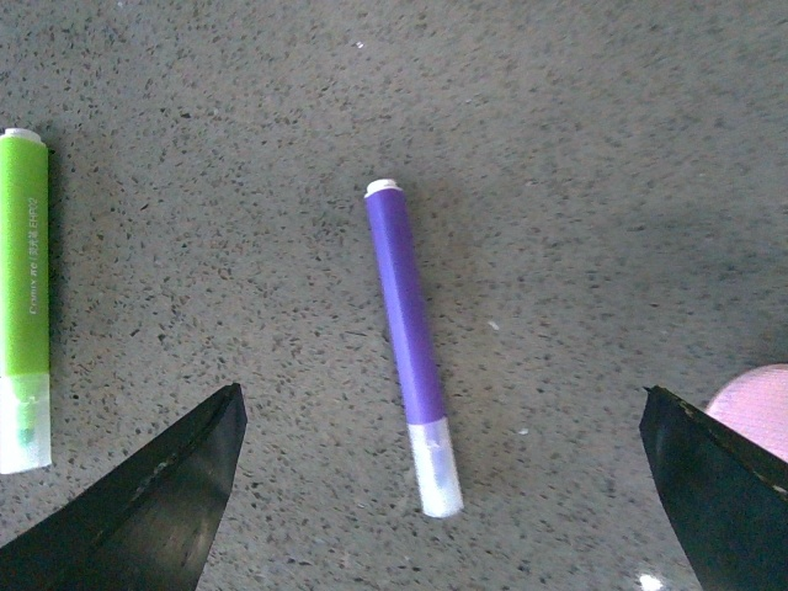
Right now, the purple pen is 0.085m from the gripper tips.
